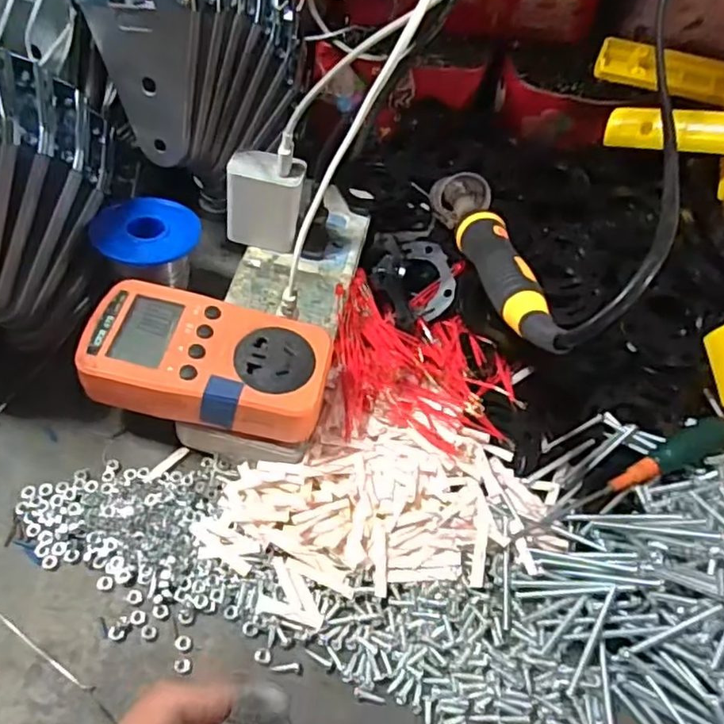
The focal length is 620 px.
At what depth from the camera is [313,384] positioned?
0.317m

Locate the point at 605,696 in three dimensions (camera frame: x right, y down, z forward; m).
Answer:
(0.114, 0.160, 0.315)

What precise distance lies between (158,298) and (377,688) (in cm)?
22.8

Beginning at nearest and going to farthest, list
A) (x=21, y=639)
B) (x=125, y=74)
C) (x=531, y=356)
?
(x=21, y=639) < (x=125, y=74) < (x=531, y=356)

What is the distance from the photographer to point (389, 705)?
29.4 centimetres

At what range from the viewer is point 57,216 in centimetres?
33.8

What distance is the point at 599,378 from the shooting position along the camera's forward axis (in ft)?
1.326

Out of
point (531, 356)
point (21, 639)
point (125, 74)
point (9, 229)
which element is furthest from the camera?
point (531, 356)

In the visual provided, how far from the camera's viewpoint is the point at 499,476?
0.364 meters

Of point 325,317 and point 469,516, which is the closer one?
point 469,516

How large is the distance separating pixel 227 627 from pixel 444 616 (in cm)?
10.8

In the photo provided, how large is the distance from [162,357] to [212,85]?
7.25 inches

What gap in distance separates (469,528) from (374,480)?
5.5 cm

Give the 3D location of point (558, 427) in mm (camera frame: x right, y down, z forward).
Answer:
(118, 40, 397)

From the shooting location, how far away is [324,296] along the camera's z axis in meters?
0.403

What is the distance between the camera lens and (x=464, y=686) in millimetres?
304

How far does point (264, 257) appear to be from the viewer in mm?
414

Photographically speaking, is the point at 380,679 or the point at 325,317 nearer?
the point at 380,679

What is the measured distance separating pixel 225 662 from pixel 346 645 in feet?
0.193

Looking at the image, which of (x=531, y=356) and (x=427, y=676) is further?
(x=531, y=356)

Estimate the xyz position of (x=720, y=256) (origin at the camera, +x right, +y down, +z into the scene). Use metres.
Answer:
(0.228, -0.069, 0.432)

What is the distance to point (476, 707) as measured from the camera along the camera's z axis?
0.300 m

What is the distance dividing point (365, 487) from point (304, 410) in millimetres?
57
